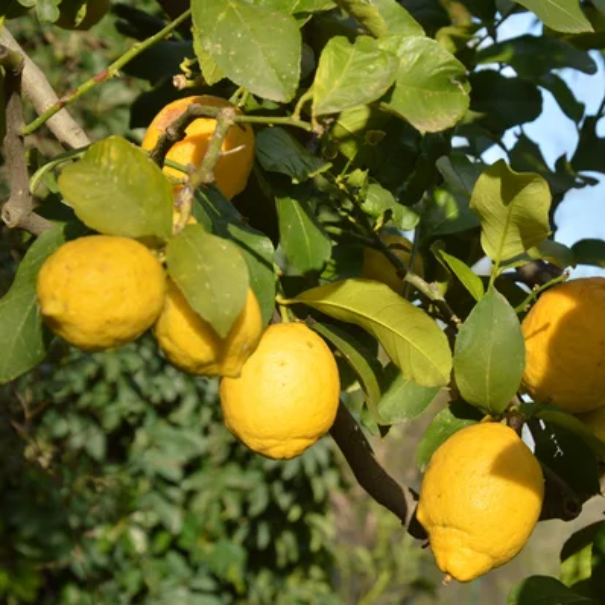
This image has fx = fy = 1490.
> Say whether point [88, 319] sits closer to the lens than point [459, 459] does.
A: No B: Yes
B
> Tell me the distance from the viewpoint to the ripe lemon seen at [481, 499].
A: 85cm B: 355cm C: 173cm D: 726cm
A
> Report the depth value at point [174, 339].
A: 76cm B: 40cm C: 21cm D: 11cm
A
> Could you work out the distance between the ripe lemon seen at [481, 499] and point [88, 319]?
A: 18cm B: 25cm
B
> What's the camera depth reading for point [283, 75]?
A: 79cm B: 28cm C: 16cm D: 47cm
A
